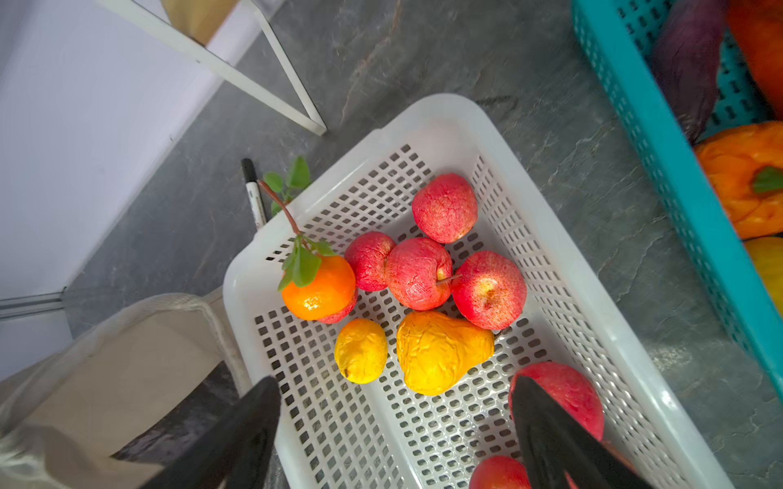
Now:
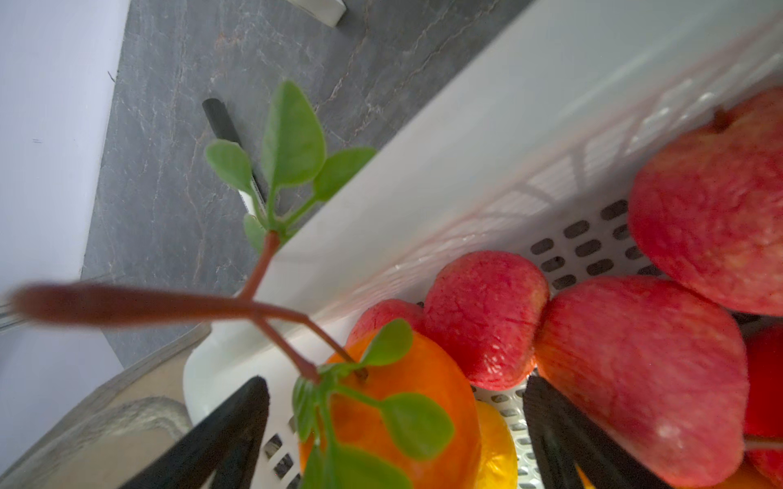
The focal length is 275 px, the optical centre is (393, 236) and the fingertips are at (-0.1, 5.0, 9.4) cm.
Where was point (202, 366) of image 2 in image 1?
[240, 263]
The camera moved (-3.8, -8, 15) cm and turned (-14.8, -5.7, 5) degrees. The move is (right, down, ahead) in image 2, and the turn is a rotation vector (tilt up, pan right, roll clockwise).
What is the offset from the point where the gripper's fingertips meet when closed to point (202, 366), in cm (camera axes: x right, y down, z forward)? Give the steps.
Same point in image 1: (240, 263)
Lens distortion: small
Without the rotation = (240, 263) rotated by (14.8, 5.7, -5) degrees = (274, 204)
Parallax in y = 204 − 366 = -162 px
Pixels from centre = 204 − 236 = -32 px
Depth = (focal length × move down − pixels from centre × move ahead) ÷ parallax = (275 × (-8) − (-32) × 15) ÷ (-162) = (-2200 − (-480)) ÷ (-162) = -1720 ÷ (-162) = 10.6 cm
Right of the camera ≈ -7.4 cm
Down from the camera ≈ 4.7 cm
Offset = (right, down, depth) − fingertips = (-7.4, 4.7, 10.6) − (-0.1, 5.0, 9.4) = (-7.3, -0.3, 1.2) cm
Would closing now pinch that exact spot? no
